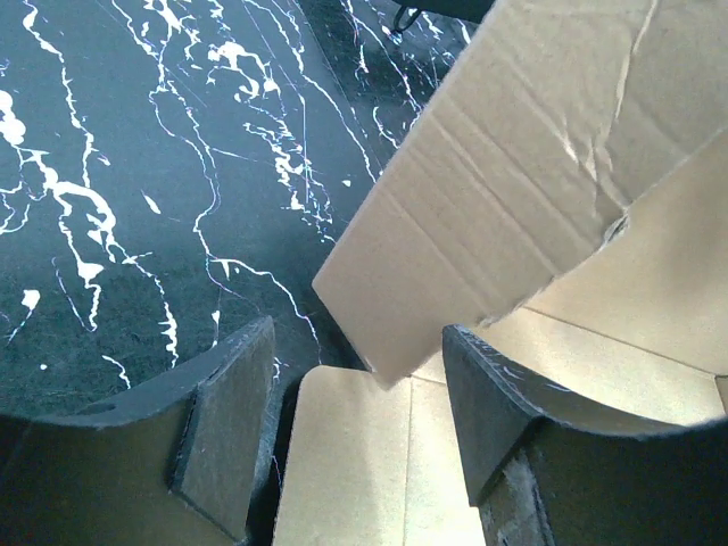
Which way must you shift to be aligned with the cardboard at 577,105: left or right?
right
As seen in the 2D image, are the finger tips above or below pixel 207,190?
below
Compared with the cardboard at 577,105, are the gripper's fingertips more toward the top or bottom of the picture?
bottom
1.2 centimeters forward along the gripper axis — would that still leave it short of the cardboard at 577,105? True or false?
true
